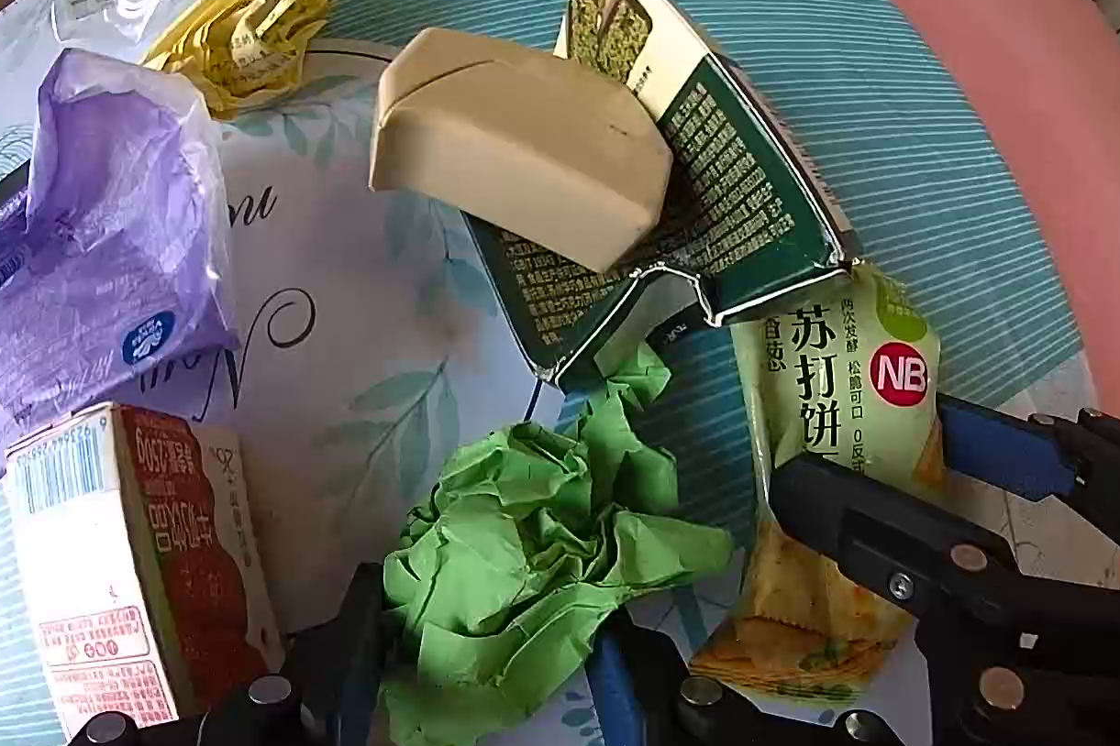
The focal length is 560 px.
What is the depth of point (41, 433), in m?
0.08
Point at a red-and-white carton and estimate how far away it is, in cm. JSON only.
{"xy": [136, 552], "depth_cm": 8.3}
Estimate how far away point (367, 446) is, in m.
0.13
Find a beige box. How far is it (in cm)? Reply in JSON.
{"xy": [512, 147], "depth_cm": 8.6}
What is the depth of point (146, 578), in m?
0.08
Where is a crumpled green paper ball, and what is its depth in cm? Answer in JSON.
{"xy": [530, 560], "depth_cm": 9.4}
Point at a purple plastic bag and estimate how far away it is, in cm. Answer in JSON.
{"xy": [72, 277], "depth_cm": 10.0}
